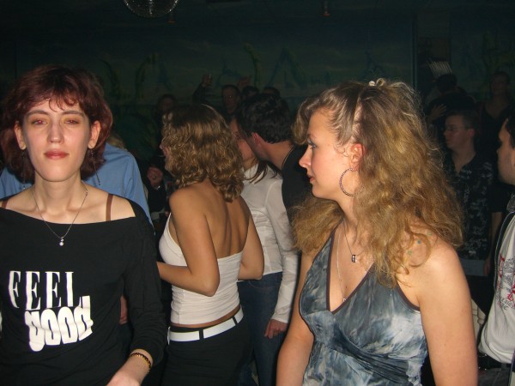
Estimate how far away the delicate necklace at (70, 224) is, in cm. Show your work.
Endpoints: (83, 183), (60, 246)
Physical span ≈ 14.1 cm
Span in the image = √((83 − 60)² + (246 − 183)²) = 67 px
Focal length ≈ 570 px
Depth = focal length × physical span / span in the image = 570 × 14.1 / 67 = 120.0 cm
